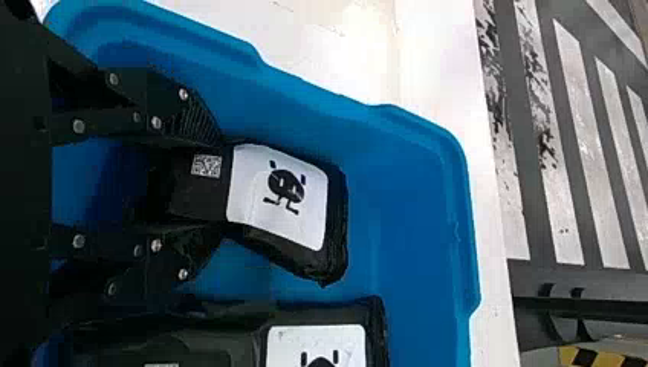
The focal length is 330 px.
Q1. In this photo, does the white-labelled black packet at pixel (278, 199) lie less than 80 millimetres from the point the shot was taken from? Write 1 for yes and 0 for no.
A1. 0

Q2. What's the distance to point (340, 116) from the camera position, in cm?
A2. Roughly 18.6 centimetres.

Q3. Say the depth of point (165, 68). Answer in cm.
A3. Roughly 14.7 centimetres.

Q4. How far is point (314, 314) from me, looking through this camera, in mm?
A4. Roughly 189 millimetres.

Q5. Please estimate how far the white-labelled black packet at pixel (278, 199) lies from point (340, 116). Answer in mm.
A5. Roughly 57 millimetres.

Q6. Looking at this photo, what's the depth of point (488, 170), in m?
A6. Roughly 0.362 metres.

